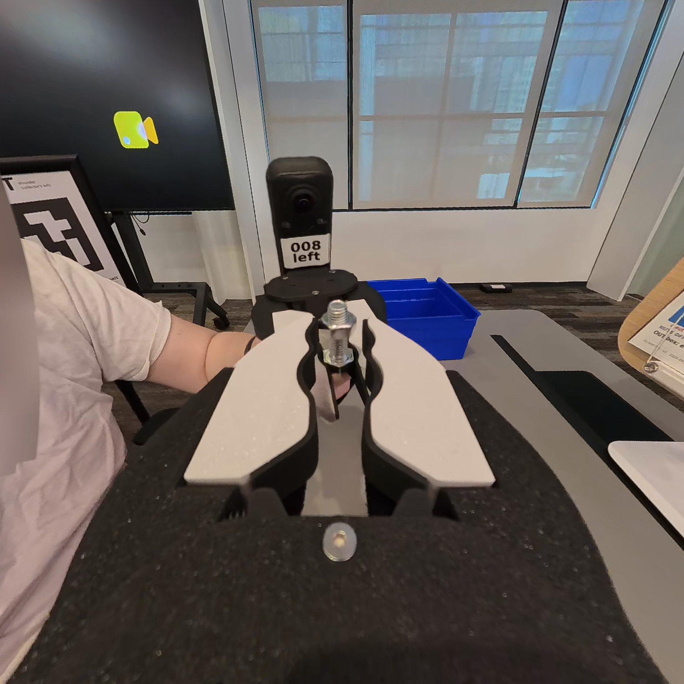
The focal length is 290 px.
Which of the two, point (682, 529) or point (429, 14), is further from the camera?
Point (429, 14) sits farther back.
From this vantage point, how far off is point (254, 67) in m?
I'd say 2.17 m.
Point (528, 378) closer than 0.2 m to the lens? (yes/no)
No.
If I'm looking through this camera, how far away is point (277, 71) in m?
It's about 2.24 m away.
If I'm looking through this camera, how far away is point (337, 171) in m?
2.57 m, roughly.
distance from point (254, 67) to point (337, 171) in m?
Roughly 0.92 m in a straight line.
Where along the depth axis is point (274, 34), counting from the camera in m?
I'd estimate 2.13 m.
